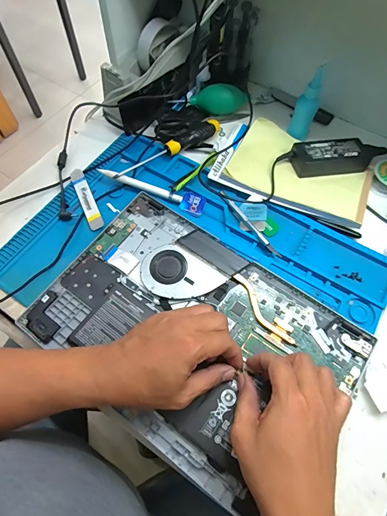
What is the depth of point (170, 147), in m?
0.508
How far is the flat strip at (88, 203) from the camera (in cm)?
48.9
